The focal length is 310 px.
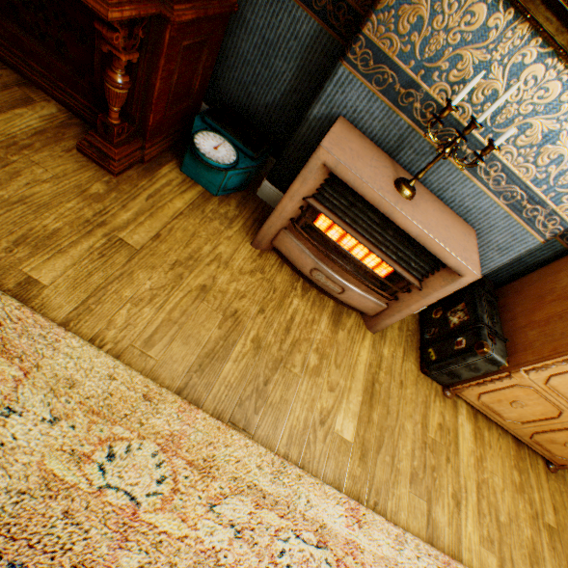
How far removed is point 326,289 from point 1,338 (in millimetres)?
1793

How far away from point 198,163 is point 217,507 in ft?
6.71

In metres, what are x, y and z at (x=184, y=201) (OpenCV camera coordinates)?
(-0.69, -0.58, 2.17)

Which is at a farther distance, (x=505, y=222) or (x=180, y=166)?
(x=180, y=166)

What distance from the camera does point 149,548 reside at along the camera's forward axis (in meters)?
1.16

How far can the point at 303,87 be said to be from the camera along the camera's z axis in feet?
7.39

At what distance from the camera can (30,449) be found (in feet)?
3.72

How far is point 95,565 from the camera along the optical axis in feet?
3.54

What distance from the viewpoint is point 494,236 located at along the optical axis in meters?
2.15

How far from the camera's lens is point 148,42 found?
1.63m

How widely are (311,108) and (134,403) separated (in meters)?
1.98

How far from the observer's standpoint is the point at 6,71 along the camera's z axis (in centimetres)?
197

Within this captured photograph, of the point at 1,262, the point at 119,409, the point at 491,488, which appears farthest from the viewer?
the point at 491,488

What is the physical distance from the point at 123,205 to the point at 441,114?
1.84 m

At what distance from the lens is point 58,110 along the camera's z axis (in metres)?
2.02

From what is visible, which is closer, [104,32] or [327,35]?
[104,32]

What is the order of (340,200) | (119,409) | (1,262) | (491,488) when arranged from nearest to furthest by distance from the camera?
(119,409)
(1,262)
(340,200)
(491,488)

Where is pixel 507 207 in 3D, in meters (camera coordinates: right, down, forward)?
(1.45, -0.49, 2.00)

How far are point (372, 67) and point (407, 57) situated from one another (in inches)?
7.2

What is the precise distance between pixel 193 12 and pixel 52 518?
231cm

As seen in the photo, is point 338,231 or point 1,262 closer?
point 1,262

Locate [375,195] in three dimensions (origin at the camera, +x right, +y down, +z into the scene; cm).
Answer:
(50, -48, 169)

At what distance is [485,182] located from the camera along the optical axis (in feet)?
6.40
